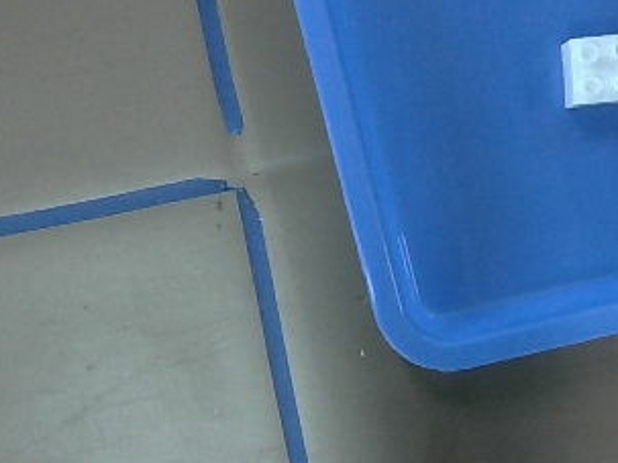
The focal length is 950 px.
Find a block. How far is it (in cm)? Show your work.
Position in the image: (598, 64)
Edges: (598, 38), (604, 102)
Size in the image = √((604 − 598)² + (102 − 38)²) = 64 px
True size ≈ 3.2 cm
Distance = focal length × true size / size in the image = 950 × 3.2 / 64 = 47.5 cm
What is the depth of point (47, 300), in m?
0.508
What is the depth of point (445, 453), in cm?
50.2
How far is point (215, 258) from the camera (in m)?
0.501
